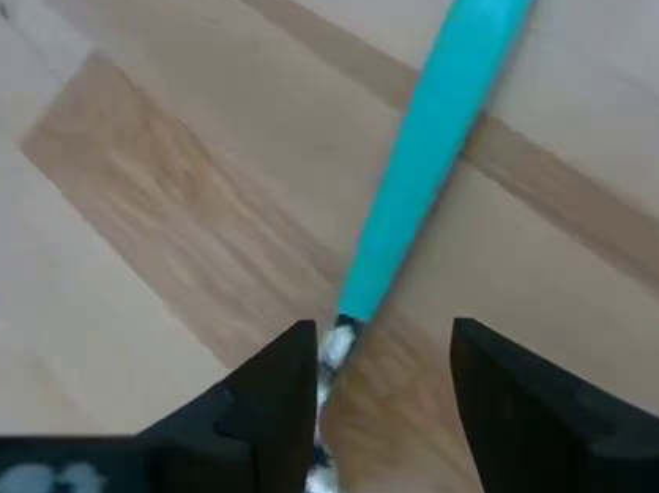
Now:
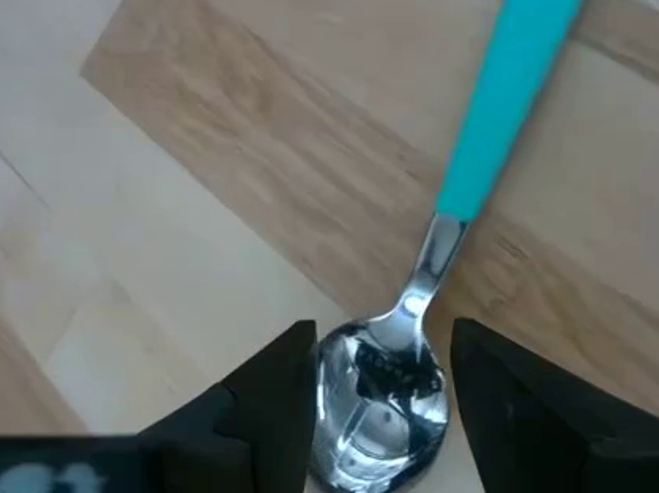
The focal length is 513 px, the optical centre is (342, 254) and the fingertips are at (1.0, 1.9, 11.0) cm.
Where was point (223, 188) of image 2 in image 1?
[148, 270]
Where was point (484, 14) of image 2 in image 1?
[390, 130]
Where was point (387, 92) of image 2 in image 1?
[303, 192]
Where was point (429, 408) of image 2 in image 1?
[324, 490]
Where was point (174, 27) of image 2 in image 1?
[113, 114]
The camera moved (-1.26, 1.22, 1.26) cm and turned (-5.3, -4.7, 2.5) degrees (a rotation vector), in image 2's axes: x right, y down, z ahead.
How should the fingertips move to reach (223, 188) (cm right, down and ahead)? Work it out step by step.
In image 1: (148, 270)
Lens distortion: small
Corrected for the turn = (148, 270) rotated by (5.3, 4.7, -2.5) degrees = (194, 230)
Shift in y = 230 - 188 = 42 px
Pixels from centre = 230 - 254 = -24 px
Depth = (focal length * move down - pixels from centre * move ahead) / shift = (513 * 1.22 - (-24) * 1.26) / 42 = (625.86 - (-30.24)) / 42 = 656.1 / 42 = 15.6 cm
Right of the camera = (x - centre x) * depth / focal length = (223 - 342) * 15.6 / 513 = -3.6 cm
Down from the camera = (y - centre y) * depth / focal length = (188 - 254) * 15.6 / 513 = -2.0 cm
From the fingertips = (right, down, depth) - fingertips = (-3.6, -2.0, 15.6) - (1.0, 1.9, 11.0) = (-4.6, -3.9, 4.6) cm
Between the fingers? no
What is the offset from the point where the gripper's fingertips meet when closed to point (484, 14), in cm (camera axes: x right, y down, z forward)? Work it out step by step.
In image 1: (390, 130)
Lens distortion: small
Corrected for the turn = (390, 130) rotated by (5.3, 4.7, -2.5) degrees = (428, 74)
Shift in y = 74 - 14 = 60 px
Pixels from centre = 74 - 254 = -180 px
Depth = (focal length * move down - pixels from centre * move ahead) / shift = (513 * 1.22 - (-180) * 1.26) / 60 = (625.86 - (-226.8)) / 60 = 852.66 / 60 = 14.2 cm
Right of the camera = (x - centre x) * depth / focal length = (484 - 342) * 14.2 / 513 = 3.9 cm
Down from the camera = (y - centre y) * depth / focal length = (14 - 254) * 14.2 / 513 = -6.6 cm
From the fingertips = (right, down, depth) - fingertips = (3.9, -6.6, 14.2) - (1.0, 1.9, 11.0) = (2.9, -8.5, 3.2) cm
Between the fingers? no
